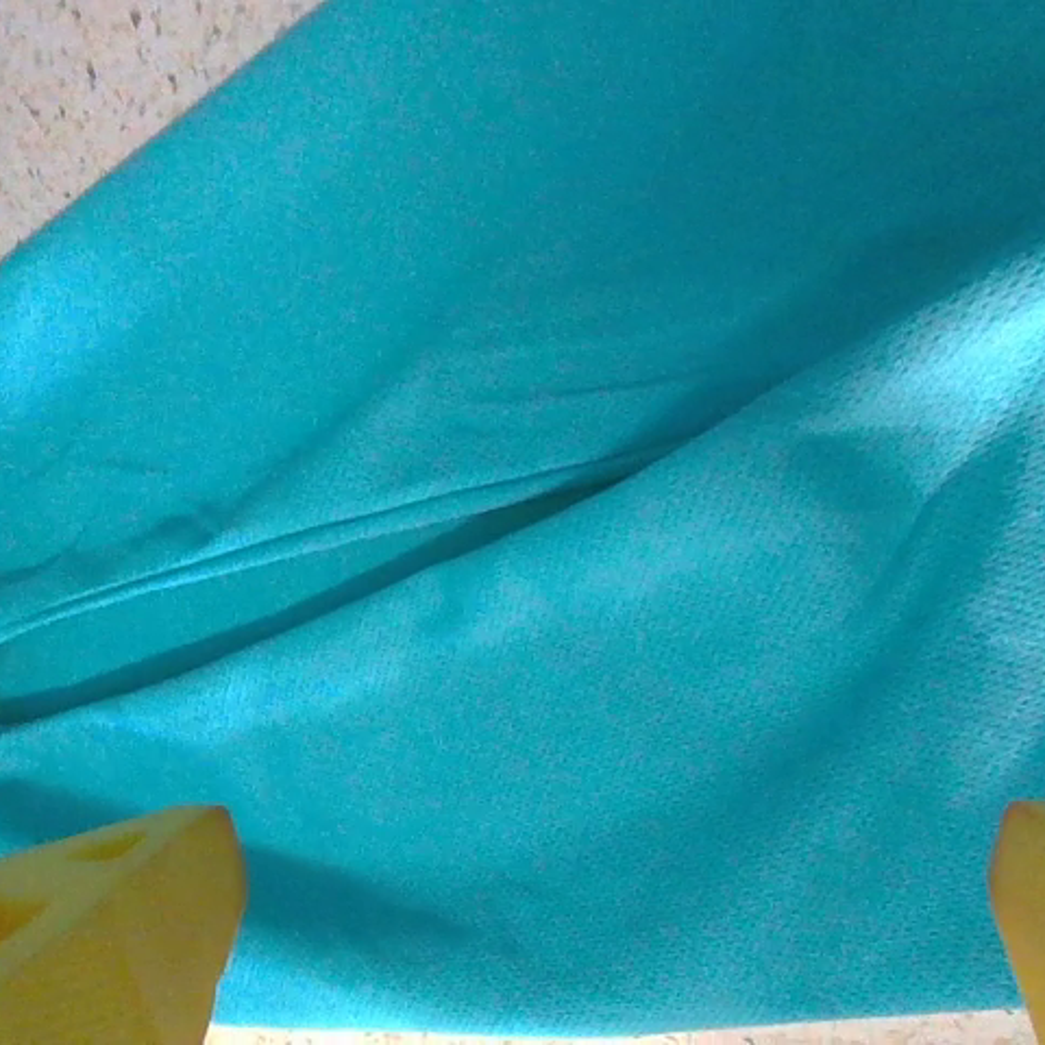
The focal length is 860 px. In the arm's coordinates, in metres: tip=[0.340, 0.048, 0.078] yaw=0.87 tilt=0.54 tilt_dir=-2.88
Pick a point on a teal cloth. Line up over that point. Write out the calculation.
Teal cloth: pixel (621, 462)
Going straight down, the gripper lands at: (777, 669)
Gap right in the picture ≈ -0.030 m
Gap up in the picture ≈ 0.036 m
Picture right, in the arm's axes = (cos(yaw), sin(yaw)) = (cos(0.87), sin(0.87)) = (0.645, 0.764)
Picture up, in the arm's axes = (-sin(yaw), cos(yaw)) = (-0.764, 0.645)
Move = gap right × picture right + gap up × picture up = -0.030 × (0.645, 0.764) + 0.036 × (-0.764, 0.645) = (-0.047, 0.000) m
Goal = tip + move = (0.340, 0.048) + (-0.047, 0.000) = (0.293, 0.048) m
Distance to move = √((-0.047)² + 0.000²) = 0.047 m
Lined up before moving (within 0.02 m)? 0.047 ≥ 0.02, so no
